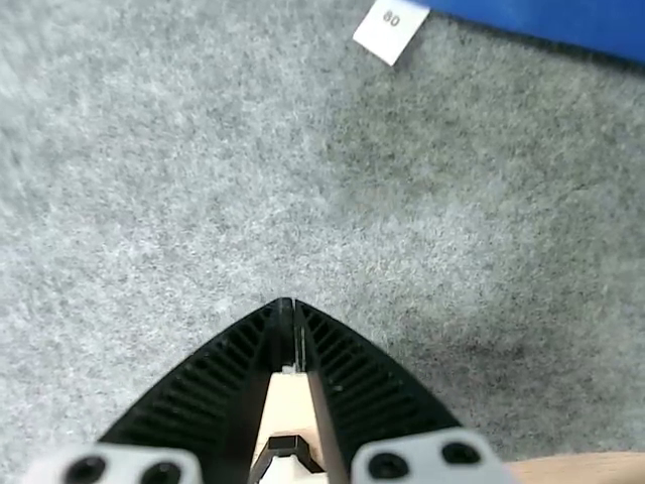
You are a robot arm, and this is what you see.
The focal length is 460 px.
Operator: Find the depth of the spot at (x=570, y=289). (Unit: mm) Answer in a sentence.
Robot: Seen from the camera, the spot at (x=570, y=289) lies at a depth of 161 millimetres.
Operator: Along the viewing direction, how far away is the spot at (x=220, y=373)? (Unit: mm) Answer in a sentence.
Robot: The spot at (x=220, y=373) has a depth from the camera of 95 millimetres.
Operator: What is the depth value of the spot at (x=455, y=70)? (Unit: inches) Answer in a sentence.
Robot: Measured from the camera, the spot at (x=455, y=70) is 5.2 inches away.
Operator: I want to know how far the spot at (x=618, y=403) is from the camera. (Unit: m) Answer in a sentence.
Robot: The spot at (x=618, y=403) lies at roughly 0.181 metres from the camera.
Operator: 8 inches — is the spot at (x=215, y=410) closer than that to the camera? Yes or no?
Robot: yes
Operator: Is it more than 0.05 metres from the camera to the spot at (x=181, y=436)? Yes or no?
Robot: yes
